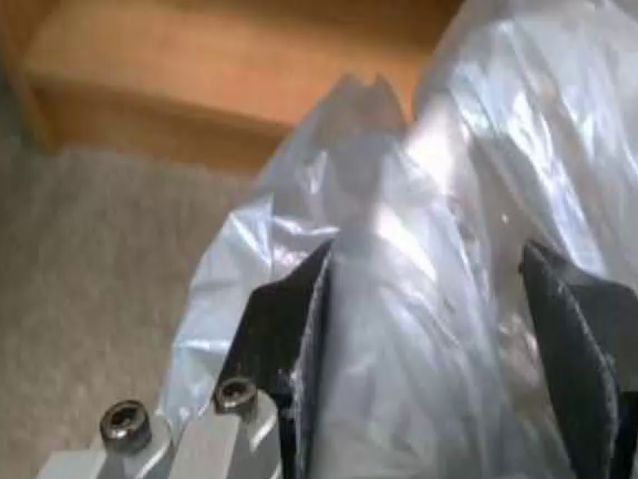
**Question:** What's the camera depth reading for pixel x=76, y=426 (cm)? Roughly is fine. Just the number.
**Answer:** 36

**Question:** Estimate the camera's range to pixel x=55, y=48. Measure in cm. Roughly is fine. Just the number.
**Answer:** 41

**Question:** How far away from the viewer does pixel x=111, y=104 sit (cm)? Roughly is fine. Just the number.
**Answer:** 41

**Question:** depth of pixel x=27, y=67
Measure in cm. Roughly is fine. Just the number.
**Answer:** 40

